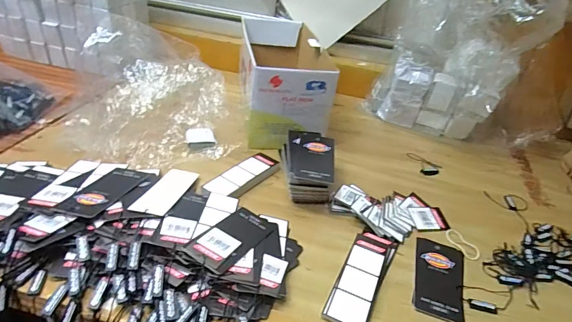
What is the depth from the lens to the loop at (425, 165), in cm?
60.0
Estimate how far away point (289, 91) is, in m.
0.601
